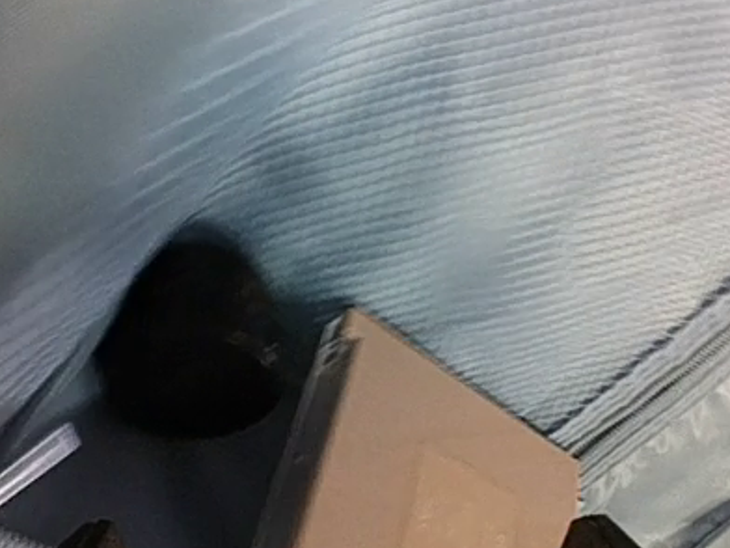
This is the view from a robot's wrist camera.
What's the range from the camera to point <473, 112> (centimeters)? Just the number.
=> 15.6
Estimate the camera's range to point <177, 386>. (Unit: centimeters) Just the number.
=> 15.4
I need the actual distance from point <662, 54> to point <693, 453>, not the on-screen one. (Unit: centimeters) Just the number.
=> 16.3
